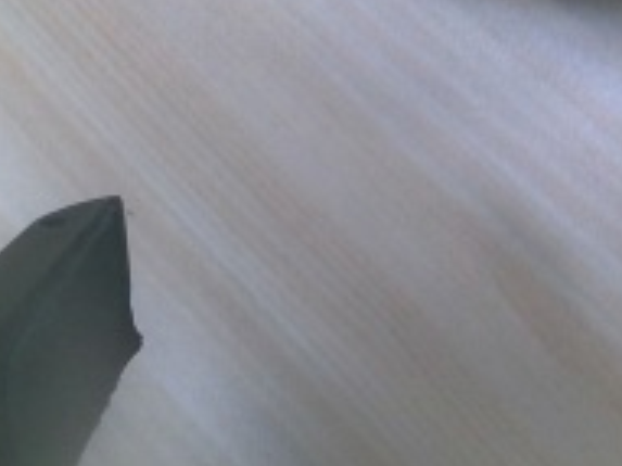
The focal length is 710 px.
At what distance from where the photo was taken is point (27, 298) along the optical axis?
7.2cm

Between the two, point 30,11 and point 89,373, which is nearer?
point 89,373

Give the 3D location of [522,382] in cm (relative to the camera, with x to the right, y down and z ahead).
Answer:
(4.8, 3.4, 16.2)

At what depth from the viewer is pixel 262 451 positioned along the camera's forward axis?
0.566 feet

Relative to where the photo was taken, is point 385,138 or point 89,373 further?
point 385,138

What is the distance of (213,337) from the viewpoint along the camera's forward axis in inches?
6.72

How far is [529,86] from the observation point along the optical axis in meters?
0.153

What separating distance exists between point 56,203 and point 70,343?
0.101 meters

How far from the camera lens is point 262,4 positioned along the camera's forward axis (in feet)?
0.525

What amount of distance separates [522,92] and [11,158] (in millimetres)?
122

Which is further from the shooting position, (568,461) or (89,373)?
(568,461)

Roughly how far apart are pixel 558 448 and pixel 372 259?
0.060 metres

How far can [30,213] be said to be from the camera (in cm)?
17.4

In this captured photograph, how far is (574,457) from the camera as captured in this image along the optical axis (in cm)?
16.2

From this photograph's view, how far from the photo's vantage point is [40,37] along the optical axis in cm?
16.8

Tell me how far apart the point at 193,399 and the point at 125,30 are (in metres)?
0.089

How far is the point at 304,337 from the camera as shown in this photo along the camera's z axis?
0.168 m

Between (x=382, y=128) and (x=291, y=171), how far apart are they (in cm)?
2.3

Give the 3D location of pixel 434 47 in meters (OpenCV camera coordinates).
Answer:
(0.028, -0.042, 0.155)

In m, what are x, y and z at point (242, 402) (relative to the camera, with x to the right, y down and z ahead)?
(-0.016, 0.040, 0.172)

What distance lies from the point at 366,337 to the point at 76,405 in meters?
0.092
